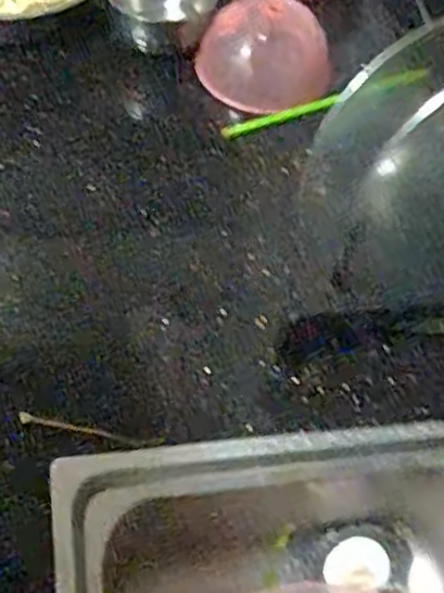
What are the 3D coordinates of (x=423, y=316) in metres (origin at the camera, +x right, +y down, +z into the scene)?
(0.167, 0.016, 0.650)

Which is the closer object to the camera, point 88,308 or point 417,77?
point 417,77

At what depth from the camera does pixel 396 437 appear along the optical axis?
2.118 ft

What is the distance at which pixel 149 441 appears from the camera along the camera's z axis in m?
0.622

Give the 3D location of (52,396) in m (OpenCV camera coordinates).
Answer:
(-0.145, 0.086, 0.638)

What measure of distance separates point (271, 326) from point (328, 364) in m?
0.058

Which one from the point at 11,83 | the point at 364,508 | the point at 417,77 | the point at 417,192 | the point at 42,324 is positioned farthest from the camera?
the point at 11,83

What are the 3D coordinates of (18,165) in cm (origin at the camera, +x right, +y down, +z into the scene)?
(-21.8, -14.0, 79.2)

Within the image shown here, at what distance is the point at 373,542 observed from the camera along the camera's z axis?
750mm

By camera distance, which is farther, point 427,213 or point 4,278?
point 4,278

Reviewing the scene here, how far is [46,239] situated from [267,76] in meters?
0.291

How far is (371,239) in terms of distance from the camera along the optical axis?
2.086 ft

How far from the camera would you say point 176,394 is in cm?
65.4

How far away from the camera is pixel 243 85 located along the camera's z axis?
0.810 m

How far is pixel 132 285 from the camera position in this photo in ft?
2.262

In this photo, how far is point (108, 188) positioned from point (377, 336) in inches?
12.39

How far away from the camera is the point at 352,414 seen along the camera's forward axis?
0.649 m

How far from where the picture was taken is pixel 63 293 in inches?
27.03

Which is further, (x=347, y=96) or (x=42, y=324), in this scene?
(x=42, y=324)

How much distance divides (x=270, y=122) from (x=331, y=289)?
9.82 inches

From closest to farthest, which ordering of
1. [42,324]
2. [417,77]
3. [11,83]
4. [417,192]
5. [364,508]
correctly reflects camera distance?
[417,77]
[417,192]
[42,324]
[364,508]
[11,83]

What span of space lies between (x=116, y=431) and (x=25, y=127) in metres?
0.375

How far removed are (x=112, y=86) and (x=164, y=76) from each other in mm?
59
